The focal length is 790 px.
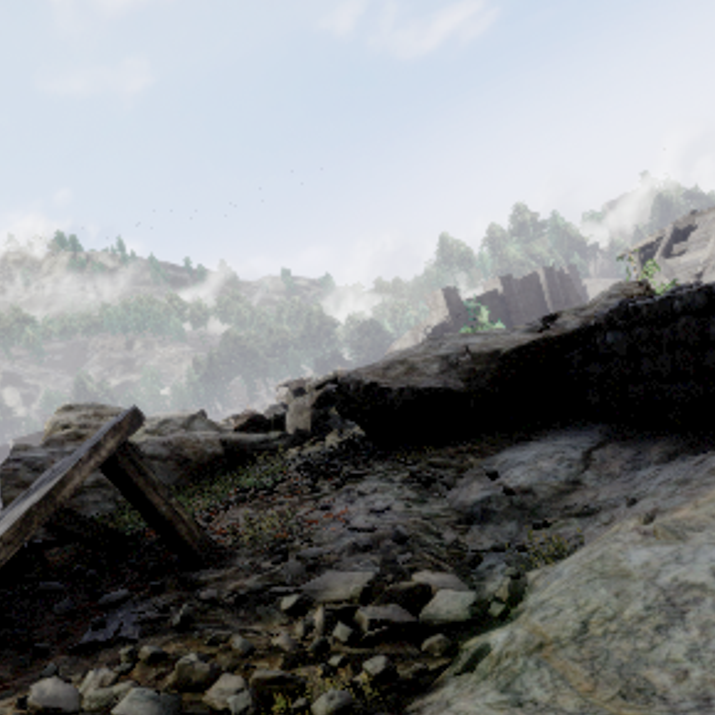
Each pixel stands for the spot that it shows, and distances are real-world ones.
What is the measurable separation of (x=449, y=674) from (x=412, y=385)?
393 cm

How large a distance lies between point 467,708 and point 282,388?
3264cm

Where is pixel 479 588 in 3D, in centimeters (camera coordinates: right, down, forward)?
(51, 102, 343)

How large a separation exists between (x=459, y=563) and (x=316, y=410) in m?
6.92

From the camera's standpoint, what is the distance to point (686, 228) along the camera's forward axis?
1584 inches

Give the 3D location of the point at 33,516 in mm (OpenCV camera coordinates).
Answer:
(-1405, 693, 3180)

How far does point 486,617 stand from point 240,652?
92 centimetres

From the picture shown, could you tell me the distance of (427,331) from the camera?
44010mm

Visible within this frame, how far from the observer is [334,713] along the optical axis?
2001mm

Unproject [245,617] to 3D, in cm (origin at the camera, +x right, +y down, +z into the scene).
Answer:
(-47, 109, 312)

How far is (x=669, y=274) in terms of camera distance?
36133 millimetres

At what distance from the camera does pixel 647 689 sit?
197 cm

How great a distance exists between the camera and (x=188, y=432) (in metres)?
8.48

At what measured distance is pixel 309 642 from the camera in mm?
2824

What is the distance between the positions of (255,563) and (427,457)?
2.19 meters

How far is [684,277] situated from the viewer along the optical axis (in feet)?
116

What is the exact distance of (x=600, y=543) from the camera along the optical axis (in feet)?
10.5
